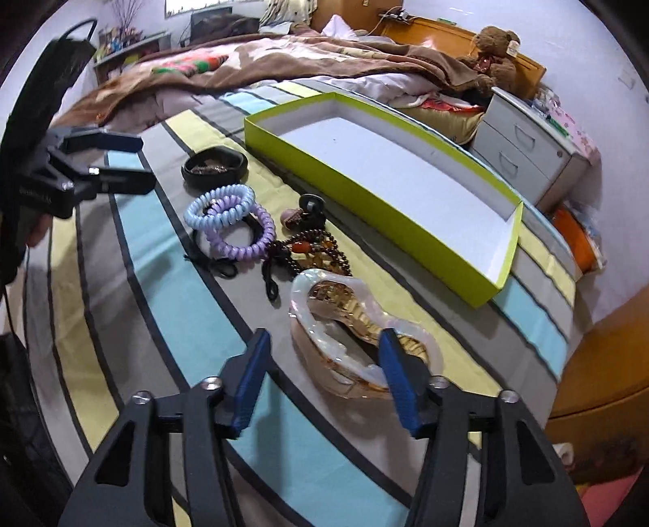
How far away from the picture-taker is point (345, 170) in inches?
8.92

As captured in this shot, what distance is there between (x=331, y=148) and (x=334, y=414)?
0.244 meters

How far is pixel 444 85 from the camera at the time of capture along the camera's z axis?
69.7 centimetres

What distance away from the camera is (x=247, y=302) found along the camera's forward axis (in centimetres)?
15.3

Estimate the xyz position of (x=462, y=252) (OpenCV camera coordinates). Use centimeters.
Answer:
(12.1, -1.7, 19.3)

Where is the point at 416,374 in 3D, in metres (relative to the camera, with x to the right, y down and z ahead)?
(0.034, 0.037, 0.080)

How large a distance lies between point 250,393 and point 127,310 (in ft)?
0.413

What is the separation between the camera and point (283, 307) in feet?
0.505

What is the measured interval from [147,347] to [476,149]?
1160 mm

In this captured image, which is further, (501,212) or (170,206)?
(501,212)

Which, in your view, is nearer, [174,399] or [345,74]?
[174,399]

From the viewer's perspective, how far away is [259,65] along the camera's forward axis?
21.98 inches

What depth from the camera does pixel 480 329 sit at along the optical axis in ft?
0.515

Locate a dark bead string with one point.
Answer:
(312, 251)

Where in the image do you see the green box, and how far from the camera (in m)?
[406, 174], 0.236 m

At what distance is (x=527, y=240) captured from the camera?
21.9 centimetres

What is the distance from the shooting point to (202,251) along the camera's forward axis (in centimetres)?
16.4

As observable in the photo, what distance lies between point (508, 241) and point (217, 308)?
0.245 meters

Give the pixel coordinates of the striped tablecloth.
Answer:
[170, 308]
